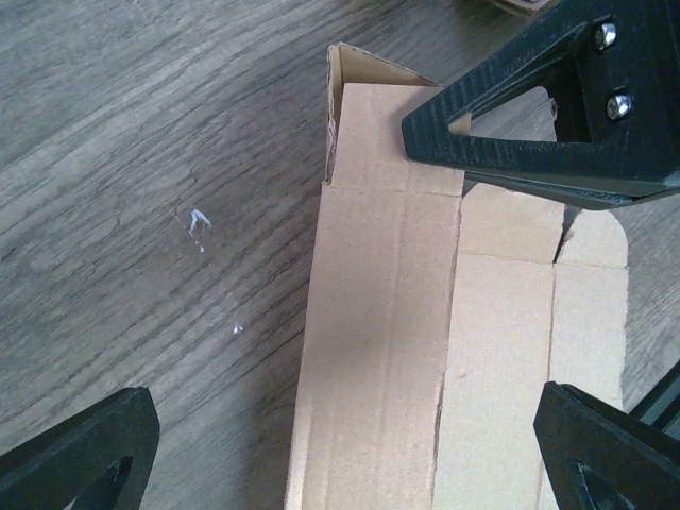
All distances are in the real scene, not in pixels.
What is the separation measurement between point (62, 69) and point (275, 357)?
19.0 centimetres

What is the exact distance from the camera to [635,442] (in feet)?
0.21

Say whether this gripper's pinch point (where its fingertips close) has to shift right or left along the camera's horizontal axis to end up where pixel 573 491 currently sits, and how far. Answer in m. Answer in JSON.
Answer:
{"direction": "right", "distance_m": 0.044}

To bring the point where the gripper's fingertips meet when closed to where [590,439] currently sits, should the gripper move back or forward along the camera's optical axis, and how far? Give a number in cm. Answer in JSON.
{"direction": "back", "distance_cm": 2.1}

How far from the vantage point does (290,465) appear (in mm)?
137

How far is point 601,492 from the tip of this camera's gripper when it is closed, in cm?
5.2

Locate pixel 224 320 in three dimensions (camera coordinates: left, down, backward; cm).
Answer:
(6.4, 3.3, -22.4)

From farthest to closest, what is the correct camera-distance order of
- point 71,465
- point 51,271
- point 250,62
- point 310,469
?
point 250,62
point 51,271
point 310,469
point 71,465

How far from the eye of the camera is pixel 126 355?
0.698ft

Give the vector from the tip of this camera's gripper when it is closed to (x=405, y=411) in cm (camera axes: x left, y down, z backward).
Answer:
(-1.9, 1.6, -4.1)

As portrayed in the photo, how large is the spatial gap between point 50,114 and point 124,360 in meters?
0.13

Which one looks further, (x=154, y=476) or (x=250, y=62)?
(x=250, y=62)

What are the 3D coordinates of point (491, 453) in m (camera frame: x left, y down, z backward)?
(-0.088, 0.116, -0.247)

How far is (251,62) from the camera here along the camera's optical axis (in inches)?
9.35

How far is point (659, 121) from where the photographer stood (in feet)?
0.37

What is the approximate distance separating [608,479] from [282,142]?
0.21m

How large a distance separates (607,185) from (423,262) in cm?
6.0

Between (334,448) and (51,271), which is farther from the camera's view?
(51,271)

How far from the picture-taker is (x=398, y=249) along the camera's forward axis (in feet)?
0.47

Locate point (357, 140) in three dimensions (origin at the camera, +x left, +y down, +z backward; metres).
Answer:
(-0.005, -0.042, -0.148)

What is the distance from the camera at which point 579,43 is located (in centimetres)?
12.7

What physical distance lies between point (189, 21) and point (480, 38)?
0.18 m

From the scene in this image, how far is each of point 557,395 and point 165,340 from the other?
191 millimetres

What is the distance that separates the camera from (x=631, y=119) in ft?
0.38

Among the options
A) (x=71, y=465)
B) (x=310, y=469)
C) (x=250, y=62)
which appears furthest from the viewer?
(x=250, y=62)

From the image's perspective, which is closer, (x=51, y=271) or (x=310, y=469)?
(x=310, y=469)

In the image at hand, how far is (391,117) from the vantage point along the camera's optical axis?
14.8cm
